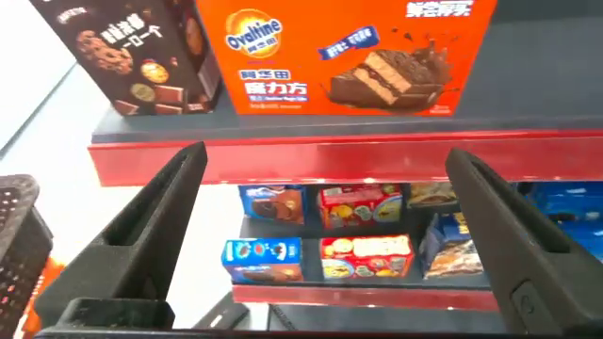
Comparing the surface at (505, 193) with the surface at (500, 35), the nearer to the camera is the surface at (505, 193).
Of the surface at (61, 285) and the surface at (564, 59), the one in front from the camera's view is the surface at (61, 285).
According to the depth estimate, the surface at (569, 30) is 26 centimeters from the camera.
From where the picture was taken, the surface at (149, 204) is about 9 centimeters away.
